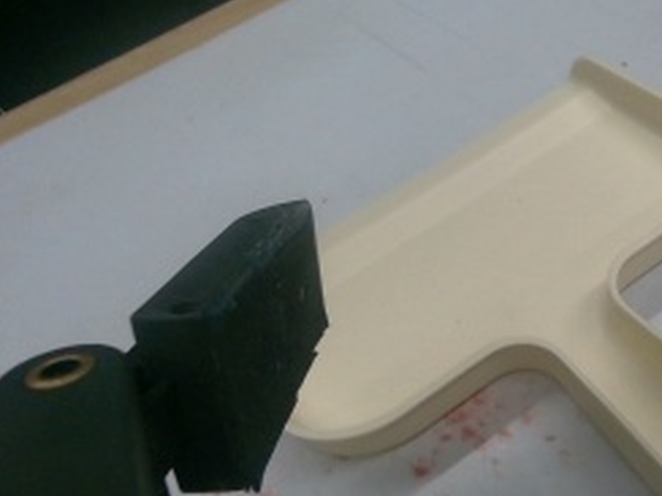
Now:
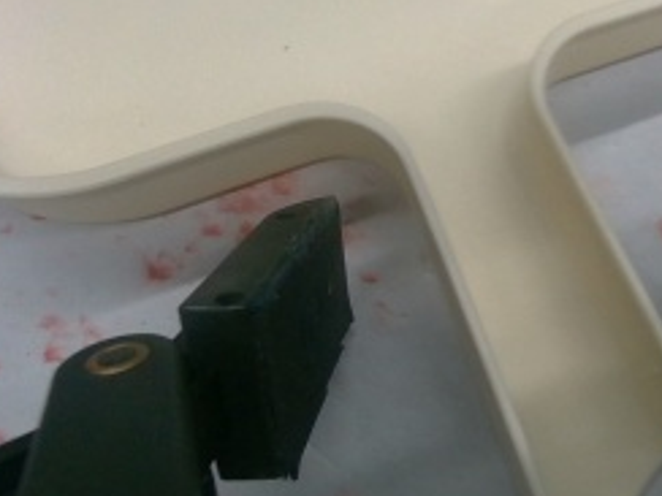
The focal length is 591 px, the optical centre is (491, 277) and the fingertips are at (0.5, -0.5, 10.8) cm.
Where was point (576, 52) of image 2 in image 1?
[631, 267]
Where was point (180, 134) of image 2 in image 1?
[411, 386]
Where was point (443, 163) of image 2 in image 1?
[576, 351]
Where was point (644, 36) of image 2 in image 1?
out of view
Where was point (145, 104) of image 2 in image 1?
[386, 375]
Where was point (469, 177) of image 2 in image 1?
[592, 358]
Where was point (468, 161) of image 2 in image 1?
[587, 349]
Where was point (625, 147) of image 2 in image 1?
out of view
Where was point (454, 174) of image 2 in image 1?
[582, 360]
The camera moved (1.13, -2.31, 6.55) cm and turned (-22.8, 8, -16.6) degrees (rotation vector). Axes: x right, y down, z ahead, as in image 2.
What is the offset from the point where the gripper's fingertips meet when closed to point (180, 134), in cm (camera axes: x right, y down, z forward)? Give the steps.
In image 1: (411, 386)
Lens distortion: small
With the camera's turn undone = (411, 386) rotated by (22.8, -8, 16.6) degrees = (329, 109)
Parallax in x = 329 - 180 = 149 px
Pixels from centre = 329 - 491 = -162 px
Depth = (focal length * move right - pixels from centre * move ahead) / parallax = (591 * 1.13 - (-162) * 6.55) / 149 = (667.83 - (-1061.1)) / 149 = 1728.93 / 149 = 11.6 cm
Right of the camera = (x - centre x) * depth / focal length = (180 - 491) * 11.6 / 591 = -6.1 cm
Down from the camera = (y - centre y) * depth / focal length = (134 - 277) * 11.6 / 591 = -2.8 cm
From the fingertips = (right, down, depth) - fingertips = (-6.1, -2.8, 11.6) - (0.5, -0.5, 10.8) = (-6.6, -2.3, 0.8) cm
Between the fingers? no
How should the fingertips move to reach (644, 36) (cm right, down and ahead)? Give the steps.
In image 1: out of view, so can't triangulate
Depth by eye ≈ 11.7 cm
Right of the camera = (x - centre x) * depth / focal length = (644 - 491) * 11.7 / 591 = 3.0 cm
Down from the camera = (y - centre y) * depth / focal length = (36 - 277) * 11.7 / 591 = -4.8 cm
From the fingertips = (right, down, depth) - fingertips = (3.0, -4.8, 11.7) - (0.5, -0.5, 10.8) = (2.5, -4.3, 0.9) cm
Between the fingers? no
